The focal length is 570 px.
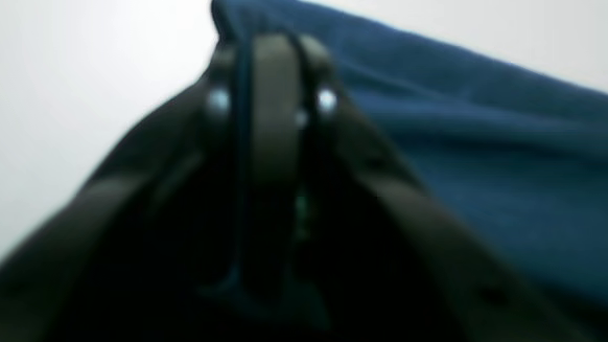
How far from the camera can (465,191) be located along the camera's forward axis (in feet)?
0.506

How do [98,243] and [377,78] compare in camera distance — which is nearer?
[98,243]

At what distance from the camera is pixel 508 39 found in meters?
0.175

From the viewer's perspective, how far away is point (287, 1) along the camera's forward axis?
0.524 ft

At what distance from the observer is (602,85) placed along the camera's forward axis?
17.8 centimetres

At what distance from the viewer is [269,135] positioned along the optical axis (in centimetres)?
9.5

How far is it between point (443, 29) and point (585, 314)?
3.35 inches

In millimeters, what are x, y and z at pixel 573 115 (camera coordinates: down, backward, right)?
(-16, -166, 75)

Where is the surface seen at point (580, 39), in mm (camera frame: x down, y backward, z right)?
(-41, -181, 85)

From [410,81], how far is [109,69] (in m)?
0.082

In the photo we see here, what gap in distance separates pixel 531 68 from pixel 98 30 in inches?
4.98

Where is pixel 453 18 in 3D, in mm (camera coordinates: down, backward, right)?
(-47, -173, 45)

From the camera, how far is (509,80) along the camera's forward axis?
16.4 cm

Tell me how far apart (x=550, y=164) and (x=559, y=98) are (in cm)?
2.0

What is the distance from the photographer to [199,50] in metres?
0.153

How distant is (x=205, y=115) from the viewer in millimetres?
96

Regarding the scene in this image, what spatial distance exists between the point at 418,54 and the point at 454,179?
0.035 meters

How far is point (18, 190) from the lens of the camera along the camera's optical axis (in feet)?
0.444

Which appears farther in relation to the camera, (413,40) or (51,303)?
(413,40)

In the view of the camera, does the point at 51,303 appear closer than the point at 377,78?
Yes
